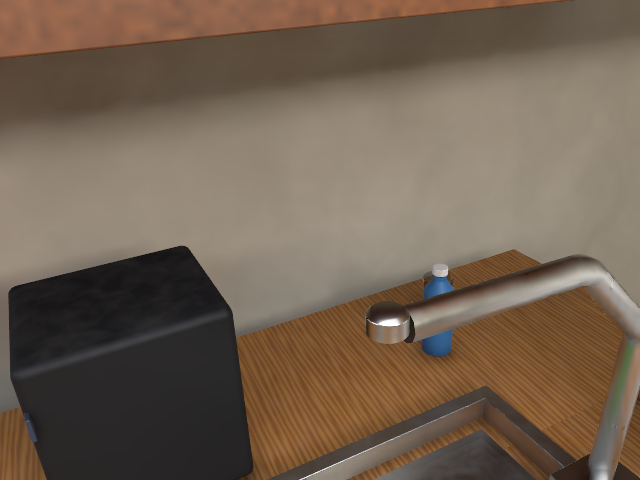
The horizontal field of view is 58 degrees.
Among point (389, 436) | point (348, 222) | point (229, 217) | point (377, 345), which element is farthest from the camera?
point (348, 222)

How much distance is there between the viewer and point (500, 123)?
5.877ft

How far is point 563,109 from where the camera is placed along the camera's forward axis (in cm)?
189.5

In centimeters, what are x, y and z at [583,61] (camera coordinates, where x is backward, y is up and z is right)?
(-185.5, 57.8, 85.3)

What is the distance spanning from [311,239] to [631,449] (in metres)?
0.913

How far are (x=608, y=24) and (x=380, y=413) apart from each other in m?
1.482

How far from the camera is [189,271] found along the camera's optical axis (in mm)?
1005

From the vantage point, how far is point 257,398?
1.232m

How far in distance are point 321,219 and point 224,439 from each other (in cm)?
77.1

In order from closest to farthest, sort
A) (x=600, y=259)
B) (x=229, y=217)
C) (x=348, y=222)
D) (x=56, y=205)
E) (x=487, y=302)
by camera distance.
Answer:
1. (x=487, y=302)
2. (x=56, y=205)
3. (x=229, y=217)
4. (x=348, y=222)
5. (x=600, y=259)

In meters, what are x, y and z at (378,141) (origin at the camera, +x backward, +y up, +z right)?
(-1.608, 0.276, 0.164)

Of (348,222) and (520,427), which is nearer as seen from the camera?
(520,427)

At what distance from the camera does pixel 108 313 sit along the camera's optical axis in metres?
0.894

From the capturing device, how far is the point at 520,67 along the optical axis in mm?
1744

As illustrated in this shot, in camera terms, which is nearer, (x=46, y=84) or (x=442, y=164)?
(x=46, y=84)

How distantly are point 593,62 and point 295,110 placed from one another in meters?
1.075

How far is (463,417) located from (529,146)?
3.573 ft

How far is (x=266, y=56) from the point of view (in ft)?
4.500

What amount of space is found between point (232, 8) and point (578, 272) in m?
0.480

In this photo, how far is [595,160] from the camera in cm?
206.5

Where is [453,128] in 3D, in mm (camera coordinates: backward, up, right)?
(-1713, 333, 399)

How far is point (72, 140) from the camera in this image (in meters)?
1.245

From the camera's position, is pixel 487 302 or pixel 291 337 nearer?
pixel 487 302
